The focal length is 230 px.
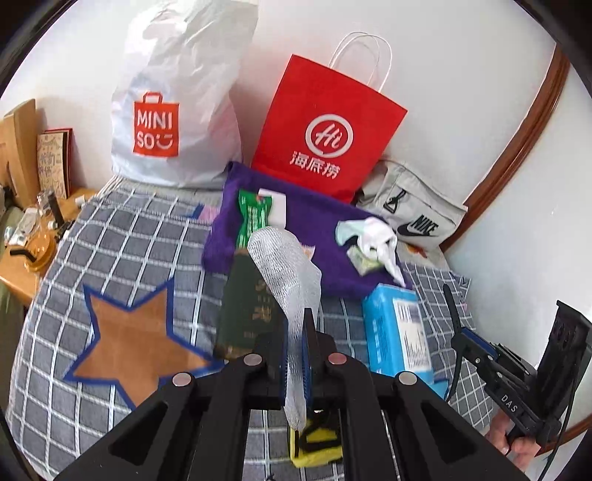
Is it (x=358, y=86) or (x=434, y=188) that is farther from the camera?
(x=434, y=188)

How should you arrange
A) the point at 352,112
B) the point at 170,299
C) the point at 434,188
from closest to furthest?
the point at 170,299
the point at 352,112
the point at 434,188

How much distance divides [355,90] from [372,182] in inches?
8.96

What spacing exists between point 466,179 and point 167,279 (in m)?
0.84

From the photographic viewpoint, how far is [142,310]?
22.0cm

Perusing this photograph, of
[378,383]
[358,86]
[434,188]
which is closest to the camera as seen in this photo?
[378,383]

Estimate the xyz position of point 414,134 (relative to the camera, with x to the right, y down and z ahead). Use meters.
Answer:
(0.312, -0.314, 0.457)

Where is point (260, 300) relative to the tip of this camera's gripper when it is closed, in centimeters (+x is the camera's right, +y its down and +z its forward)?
(-3.2, 0.9, 9.7)

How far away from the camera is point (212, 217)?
0.35m

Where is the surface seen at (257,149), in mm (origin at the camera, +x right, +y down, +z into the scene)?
(-65, -198, 382)

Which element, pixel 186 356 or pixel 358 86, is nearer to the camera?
pixel 186 356

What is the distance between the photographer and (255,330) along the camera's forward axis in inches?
8.08

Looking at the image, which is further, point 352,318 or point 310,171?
point 310,171

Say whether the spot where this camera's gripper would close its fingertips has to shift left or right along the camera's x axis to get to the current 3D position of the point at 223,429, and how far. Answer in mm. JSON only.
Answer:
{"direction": "left", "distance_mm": 17}

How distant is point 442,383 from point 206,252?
0.45 meters

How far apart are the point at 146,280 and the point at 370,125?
1.401ft

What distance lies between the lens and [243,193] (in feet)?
1.16

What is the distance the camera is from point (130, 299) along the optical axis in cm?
22.0

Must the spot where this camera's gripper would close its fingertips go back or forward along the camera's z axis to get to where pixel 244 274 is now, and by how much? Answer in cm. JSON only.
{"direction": "forward", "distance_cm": 11.0}

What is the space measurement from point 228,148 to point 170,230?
164 millimetres

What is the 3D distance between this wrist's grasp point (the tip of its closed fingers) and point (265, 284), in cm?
11.5

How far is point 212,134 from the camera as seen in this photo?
0.902 ft

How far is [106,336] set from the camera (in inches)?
7.12

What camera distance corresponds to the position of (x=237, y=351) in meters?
0.19

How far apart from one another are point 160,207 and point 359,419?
1.230 ft

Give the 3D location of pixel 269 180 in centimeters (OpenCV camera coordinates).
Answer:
(-4.4, -14.6, 41.4)

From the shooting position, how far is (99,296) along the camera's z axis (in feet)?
0.65
